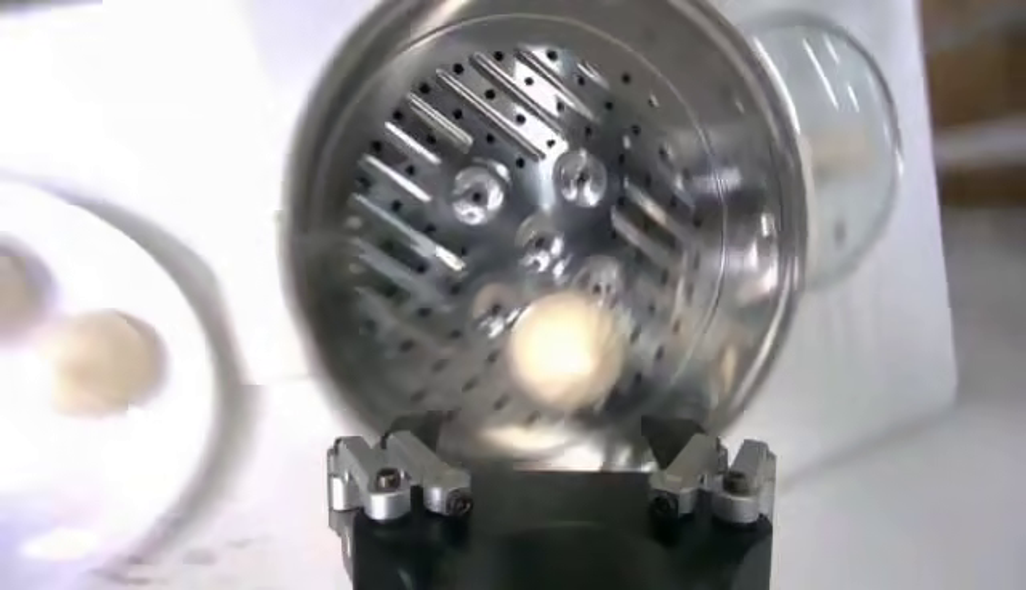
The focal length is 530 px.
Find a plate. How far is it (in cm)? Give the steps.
Location: (100, 473)
Opposite edges: (109, 225), (109, 560)
Apparent span = 560 - 225 = 335 px
Physical span ≈ 28.4 cm
Distance from the camera = focal length · physical span / apparent span = 530 · 28.4 / 335 = 44.9 cm
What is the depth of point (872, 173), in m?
0.612
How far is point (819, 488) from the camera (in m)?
0.528
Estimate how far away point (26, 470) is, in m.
0.426
